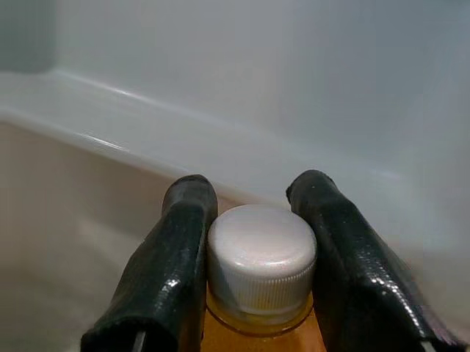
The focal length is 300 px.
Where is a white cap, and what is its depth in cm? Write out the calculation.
Location: (261, 247)
Edge pixels: (262, 205), (262, 325)
Size in pixels = 325 − 205 = 120 px
Real size ≈ 2.9 cm
Depth = focal length × real size ÷ size in pixels = 300 × 2.9 ÷ 120 = 7.2 cm
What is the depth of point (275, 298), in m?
0.07
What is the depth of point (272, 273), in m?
0.06
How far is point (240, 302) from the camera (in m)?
0.07
